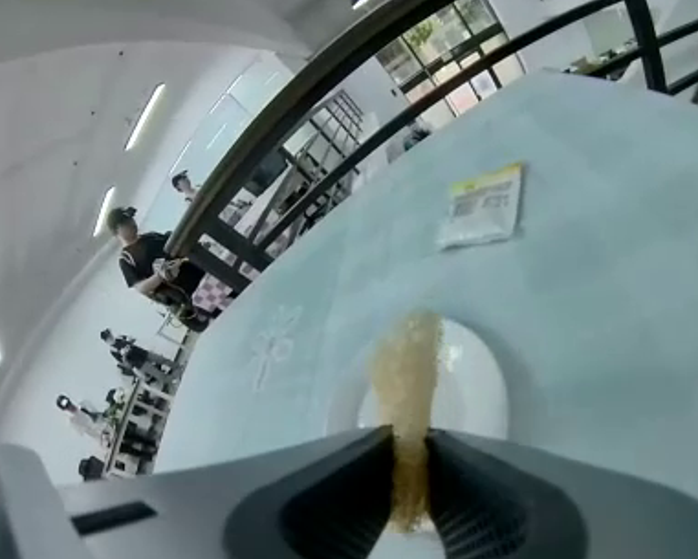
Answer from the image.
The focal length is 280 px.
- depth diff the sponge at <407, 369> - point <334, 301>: -26.2 centimeters
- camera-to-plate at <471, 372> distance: 15.5 centimeters
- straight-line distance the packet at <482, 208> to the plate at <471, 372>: 16.5 centimeters
